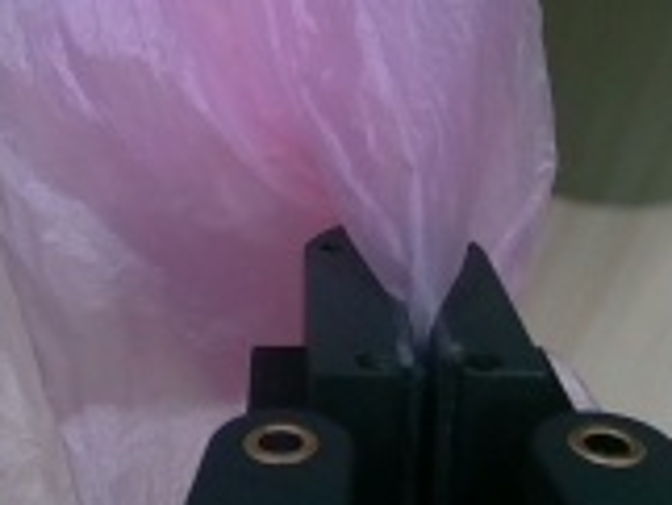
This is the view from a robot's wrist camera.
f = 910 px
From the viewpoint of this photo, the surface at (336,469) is 6.9 cm away.
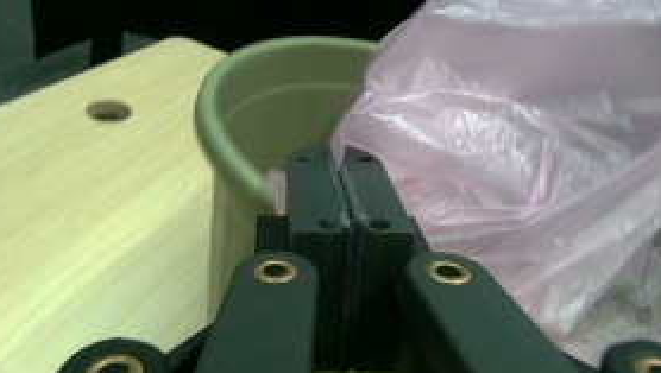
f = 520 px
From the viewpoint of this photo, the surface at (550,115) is 15.9 cm away.
